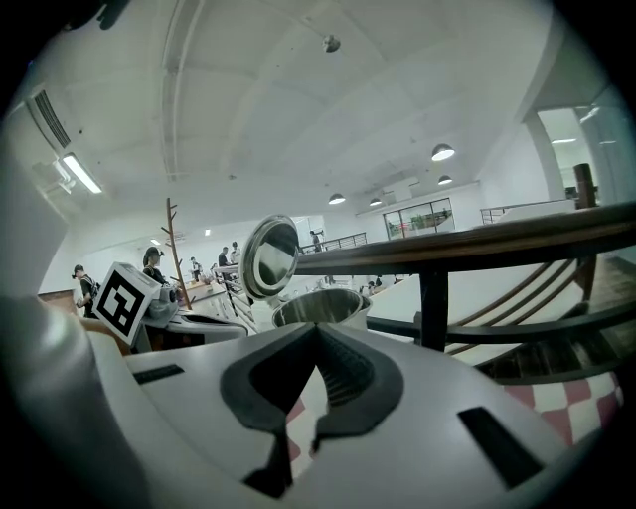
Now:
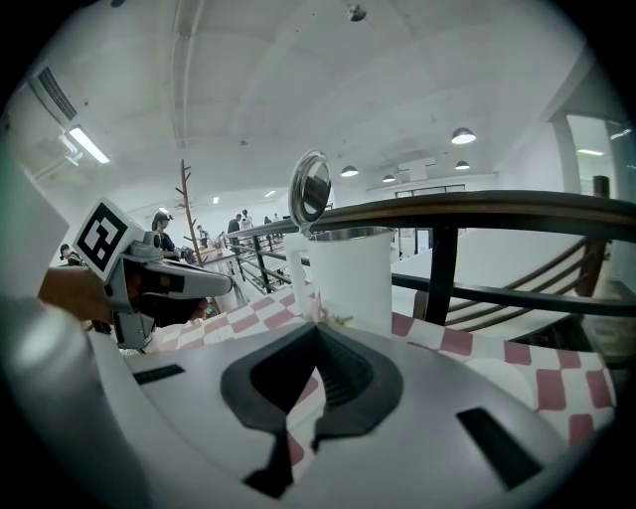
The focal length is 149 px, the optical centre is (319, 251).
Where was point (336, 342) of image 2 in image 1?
on the gripper
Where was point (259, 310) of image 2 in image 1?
hidden
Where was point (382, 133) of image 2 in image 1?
[364, 160]
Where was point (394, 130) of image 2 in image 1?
[375, 156]
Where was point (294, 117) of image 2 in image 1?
[280, 151]
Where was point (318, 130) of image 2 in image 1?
[303, 162]
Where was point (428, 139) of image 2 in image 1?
[409, 160]
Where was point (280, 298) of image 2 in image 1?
hidden
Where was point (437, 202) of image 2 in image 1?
[423, 247]
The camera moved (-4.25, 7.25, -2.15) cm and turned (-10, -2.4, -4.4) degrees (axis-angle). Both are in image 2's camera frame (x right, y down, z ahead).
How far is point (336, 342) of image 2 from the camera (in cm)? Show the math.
Match in image 1: it moves with the camera, so can't triangulate
Depth: about 7.9 cm
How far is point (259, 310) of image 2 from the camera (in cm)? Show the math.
Match in image 1: hidden, so can't triangulate
Depth: about 46.9 cm
